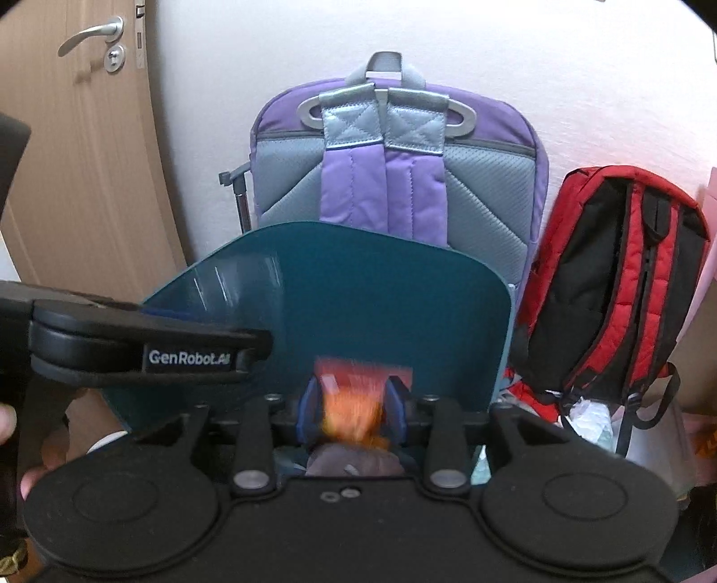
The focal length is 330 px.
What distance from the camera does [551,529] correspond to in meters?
0.038

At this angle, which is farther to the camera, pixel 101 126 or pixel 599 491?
pixel 101 126

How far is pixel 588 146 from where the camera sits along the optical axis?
1.110 ft

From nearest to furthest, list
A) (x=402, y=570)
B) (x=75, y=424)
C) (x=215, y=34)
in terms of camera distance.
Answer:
(x=402, y=570) → (x=215, y=34) → (x=75, y=424)

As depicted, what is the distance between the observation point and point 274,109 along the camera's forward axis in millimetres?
275

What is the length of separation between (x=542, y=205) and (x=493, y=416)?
0.260 metres

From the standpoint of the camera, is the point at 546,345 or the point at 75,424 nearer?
the point at 546,345

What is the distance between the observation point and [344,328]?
33.1cm

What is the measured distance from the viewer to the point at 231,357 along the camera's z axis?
0.120m

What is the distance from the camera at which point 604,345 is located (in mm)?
356

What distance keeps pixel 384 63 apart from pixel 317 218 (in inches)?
6.29

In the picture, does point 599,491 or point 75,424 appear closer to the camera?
point 599,491

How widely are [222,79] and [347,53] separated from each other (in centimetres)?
23.2

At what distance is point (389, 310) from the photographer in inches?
11.89

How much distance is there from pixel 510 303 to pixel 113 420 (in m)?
1.171

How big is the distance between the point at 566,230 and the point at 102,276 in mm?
947

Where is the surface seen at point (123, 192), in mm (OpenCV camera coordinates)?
(-455, -223, 524)

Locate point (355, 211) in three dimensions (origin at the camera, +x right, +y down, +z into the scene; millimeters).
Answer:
(3, -82, 285)

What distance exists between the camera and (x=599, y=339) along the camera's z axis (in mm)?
357

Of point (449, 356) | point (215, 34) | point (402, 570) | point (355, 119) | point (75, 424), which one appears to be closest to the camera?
point (402, 570)

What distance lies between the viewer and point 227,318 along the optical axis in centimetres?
27.3

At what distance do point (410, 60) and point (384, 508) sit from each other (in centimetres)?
49.2

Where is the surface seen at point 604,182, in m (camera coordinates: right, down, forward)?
(0.309, -0.149, 0.301)
